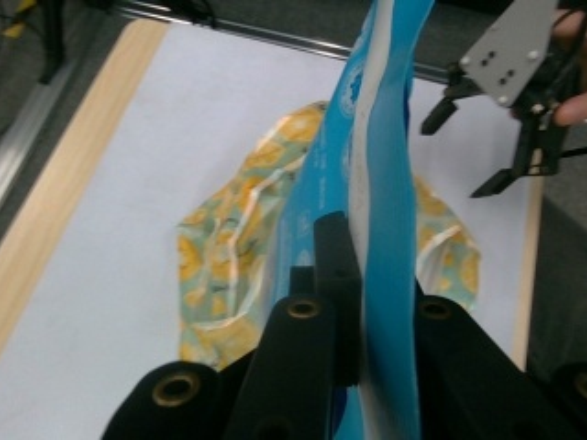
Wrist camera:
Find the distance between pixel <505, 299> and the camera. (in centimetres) 42.3 cm
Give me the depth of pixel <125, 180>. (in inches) 18.4 in
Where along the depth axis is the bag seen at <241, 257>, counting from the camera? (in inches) 13.9 in
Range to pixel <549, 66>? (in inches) 11.8 in
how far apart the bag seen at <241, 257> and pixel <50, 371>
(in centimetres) 23.2 cm
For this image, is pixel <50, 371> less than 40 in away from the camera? Yes
